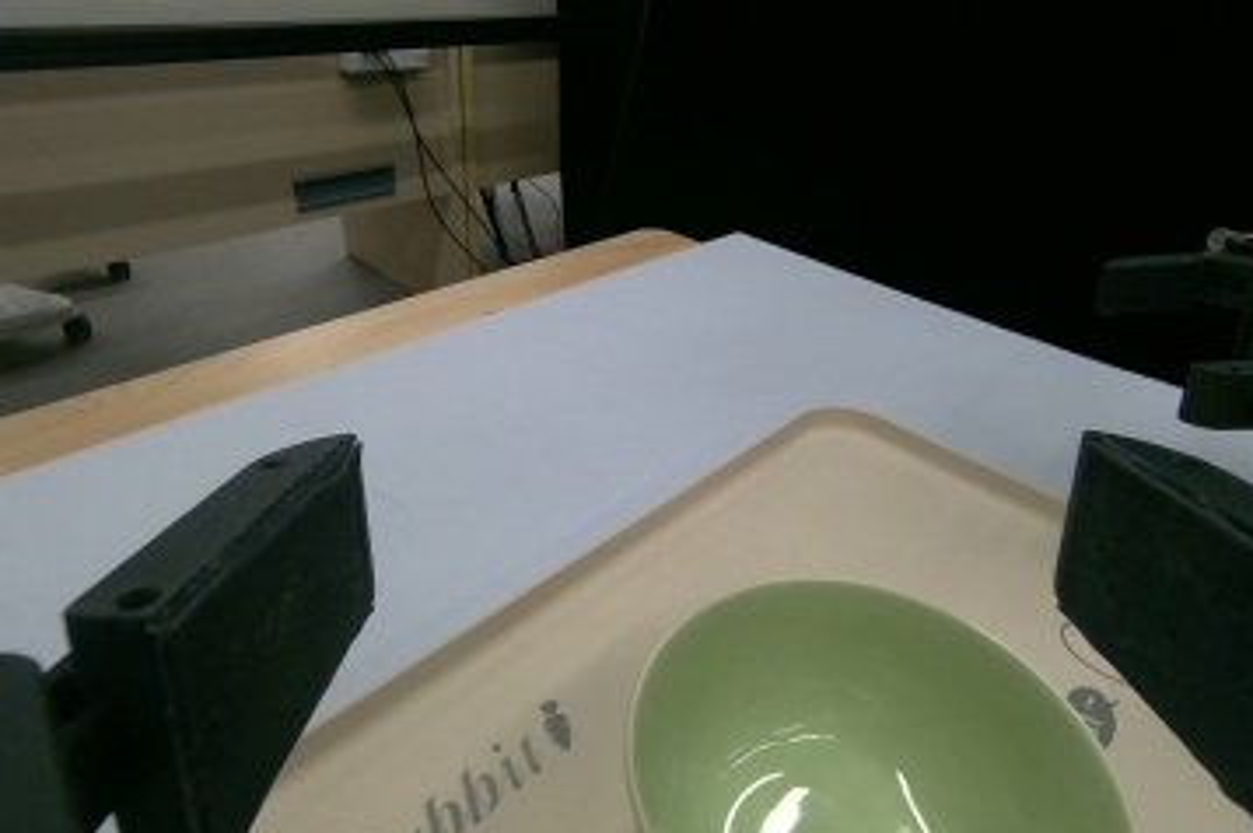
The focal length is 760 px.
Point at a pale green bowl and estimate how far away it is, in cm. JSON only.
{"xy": [845, 719], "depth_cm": 24.8}
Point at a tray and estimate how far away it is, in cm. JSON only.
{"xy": [474, 754], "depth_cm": 24.9}
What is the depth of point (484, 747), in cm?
25.1
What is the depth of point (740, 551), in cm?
34.1
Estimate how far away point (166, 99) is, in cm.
117.1
